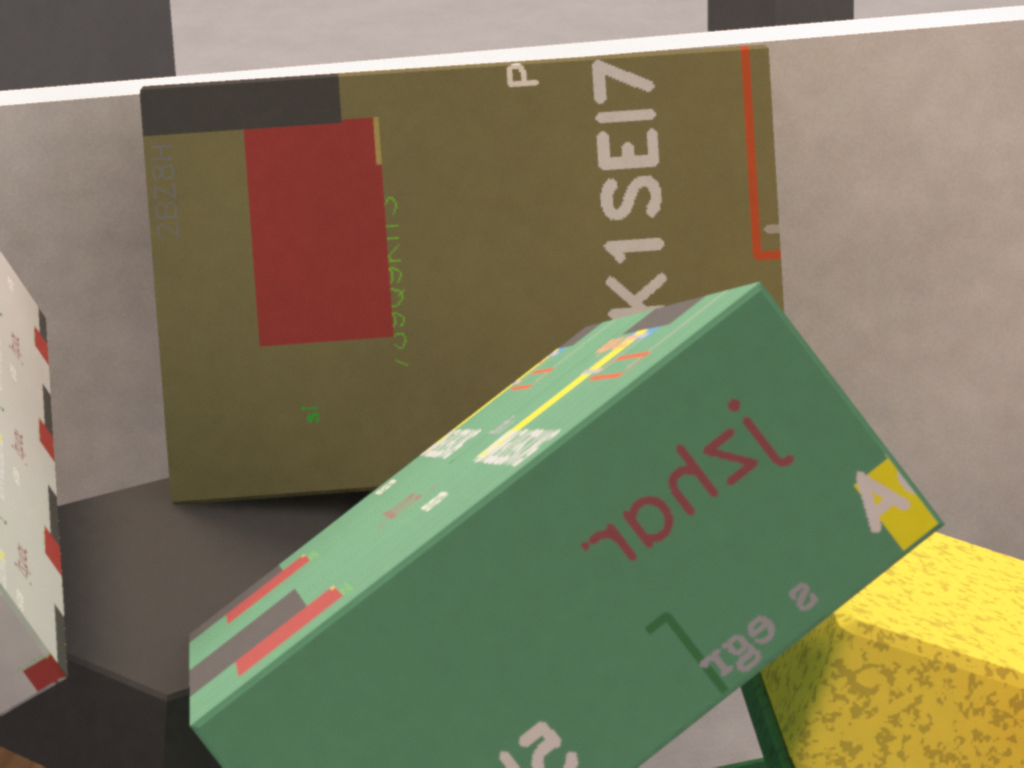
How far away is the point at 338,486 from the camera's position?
0.65 m

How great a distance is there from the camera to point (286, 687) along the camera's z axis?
40.1 centimetres

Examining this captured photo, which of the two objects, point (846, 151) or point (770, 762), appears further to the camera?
point (846, 151)

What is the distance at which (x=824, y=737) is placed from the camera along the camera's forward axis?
1.705ft

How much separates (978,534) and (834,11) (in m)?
2.98

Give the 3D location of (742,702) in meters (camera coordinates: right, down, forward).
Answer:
(0.057, 0.078, 0.792)

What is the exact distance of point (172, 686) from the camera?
21.88 inches

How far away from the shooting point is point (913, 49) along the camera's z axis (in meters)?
0.74

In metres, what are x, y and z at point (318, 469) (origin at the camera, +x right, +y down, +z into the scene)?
(-0.039, 0.017, 0.649)

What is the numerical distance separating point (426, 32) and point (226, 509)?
10.627 ft

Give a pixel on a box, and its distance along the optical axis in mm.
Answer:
(570, 560), 404 mm

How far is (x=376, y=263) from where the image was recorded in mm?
647

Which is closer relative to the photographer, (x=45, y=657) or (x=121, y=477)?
(x=45, y=657)

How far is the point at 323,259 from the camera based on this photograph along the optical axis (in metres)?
0.65

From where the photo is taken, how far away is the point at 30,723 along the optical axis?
1.885ft

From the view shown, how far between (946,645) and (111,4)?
192.5cm

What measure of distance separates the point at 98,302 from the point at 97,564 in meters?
0.13

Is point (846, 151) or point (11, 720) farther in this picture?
point (846, 151)
